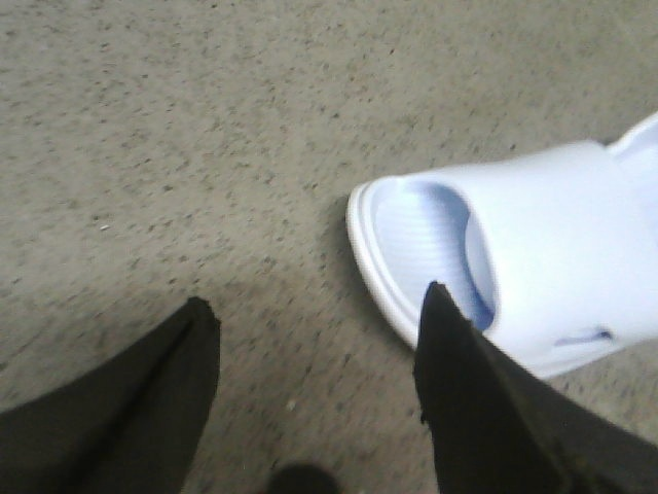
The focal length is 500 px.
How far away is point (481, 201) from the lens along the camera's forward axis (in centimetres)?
20.7

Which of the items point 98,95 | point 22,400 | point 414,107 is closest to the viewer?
point 22,400

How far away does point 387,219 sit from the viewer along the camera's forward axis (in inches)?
8.47

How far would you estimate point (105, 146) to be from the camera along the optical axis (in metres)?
0.223

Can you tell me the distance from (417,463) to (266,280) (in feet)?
0.316

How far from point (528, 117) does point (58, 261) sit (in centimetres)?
26.5

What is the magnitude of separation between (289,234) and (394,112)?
9.9cm

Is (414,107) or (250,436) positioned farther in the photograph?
(414,107)

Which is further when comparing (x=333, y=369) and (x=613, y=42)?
(x=613, y=42)

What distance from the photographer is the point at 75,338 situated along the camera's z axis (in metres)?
0.188

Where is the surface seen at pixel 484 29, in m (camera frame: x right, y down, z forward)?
(0.102, -0.128, 0.333)

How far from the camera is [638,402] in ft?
0.804

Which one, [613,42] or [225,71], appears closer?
[225,71]

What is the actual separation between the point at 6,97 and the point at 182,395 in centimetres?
18.6

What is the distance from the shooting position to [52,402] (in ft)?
0.237

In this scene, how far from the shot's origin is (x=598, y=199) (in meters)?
0.219

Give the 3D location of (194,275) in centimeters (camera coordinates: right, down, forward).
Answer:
(-5.6, 2.1, 21.0)

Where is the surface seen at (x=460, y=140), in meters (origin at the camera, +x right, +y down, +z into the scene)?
(0.073, -0.047, 0.284)

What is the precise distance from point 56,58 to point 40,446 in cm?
21.9

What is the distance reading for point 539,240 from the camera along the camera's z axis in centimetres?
20.3

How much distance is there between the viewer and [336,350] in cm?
21.4

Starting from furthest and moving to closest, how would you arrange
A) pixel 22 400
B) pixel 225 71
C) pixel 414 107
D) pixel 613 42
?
pixel 613 42 > pixel 414 107 > pixel 225 71 > pixel 22 400

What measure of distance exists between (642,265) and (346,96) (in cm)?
16.1
